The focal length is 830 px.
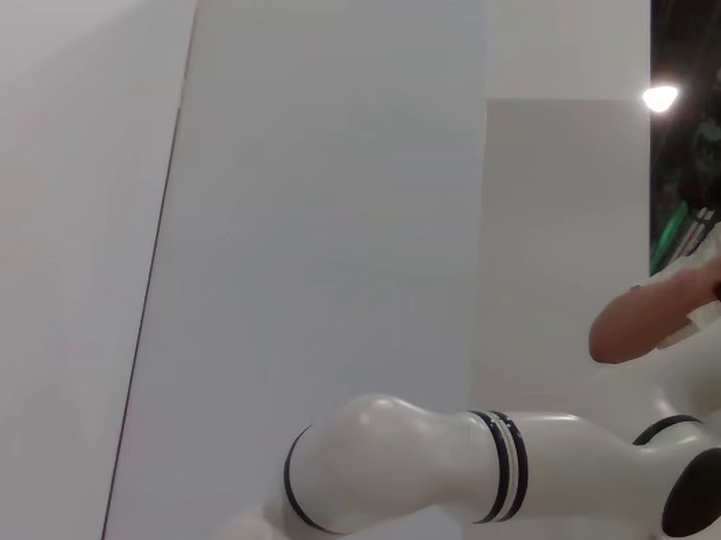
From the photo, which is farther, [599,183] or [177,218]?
[599,183]

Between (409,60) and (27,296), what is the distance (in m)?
0.576

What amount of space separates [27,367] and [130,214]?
247mm

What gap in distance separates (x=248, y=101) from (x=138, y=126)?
0.540 feet

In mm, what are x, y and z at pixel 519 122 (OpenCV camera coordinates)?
(415, -385, 2157)

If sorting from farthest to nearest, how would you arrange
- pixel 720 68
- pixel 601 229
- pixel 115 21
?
pixel 720 68
pixel 601 229
pixel 115 21

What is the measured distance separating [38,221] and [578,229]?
1514 mm

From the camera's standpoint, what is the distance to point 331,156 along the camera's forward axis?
1057 mm

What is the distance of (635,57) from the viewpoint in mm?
2192

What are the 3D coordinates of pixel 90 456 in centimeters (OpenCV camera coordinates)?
(-28.4, 19.6, 88.7)

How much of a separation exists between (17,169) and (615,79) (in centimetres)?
176.7

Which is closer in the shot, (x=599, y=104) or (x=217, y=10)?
(x=217, y=10)

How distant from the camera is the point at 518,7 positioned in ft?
7.440

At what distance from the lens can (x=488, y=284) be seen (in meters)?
2.023

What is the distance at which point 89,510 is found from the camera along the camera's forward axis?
35.03 inches

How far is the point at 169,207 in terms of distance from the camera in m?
1.042

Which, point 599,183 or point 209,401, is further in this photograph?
point 599,183

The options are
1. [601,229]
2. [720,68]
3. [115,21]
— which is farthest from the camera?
[720,68]

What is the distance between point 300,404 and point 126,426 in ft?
0.654

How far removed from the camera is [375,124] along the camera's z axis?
106.9 centimetres

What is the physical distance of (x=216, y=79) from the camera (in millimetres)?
1102

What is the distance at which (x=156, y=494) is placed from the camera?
927mm

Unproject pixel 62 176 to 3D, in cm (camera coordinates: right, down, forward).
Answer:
(-29.2, -9.1, 82.8)
